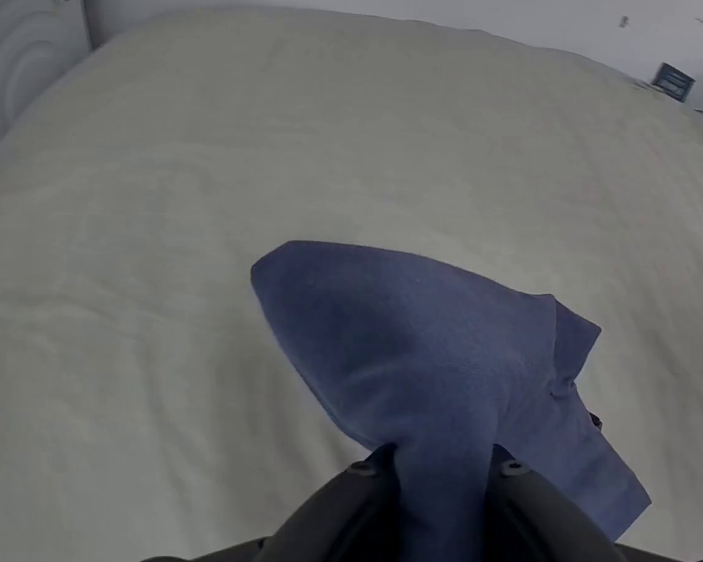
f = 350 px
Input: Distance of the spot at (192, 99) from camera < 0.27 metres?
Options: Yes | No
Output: No
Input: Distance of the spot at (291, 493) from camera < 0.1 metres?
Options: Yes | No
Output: No
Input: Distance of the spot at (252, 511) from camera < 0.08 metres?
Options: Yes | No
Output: No
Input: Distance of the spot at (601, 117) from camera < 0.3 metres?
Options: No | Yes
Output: No
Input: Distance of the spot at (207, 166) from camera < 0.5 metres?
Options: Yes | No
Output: Yes
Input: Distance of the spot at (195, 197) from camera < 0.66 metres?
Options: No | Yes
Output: Yes
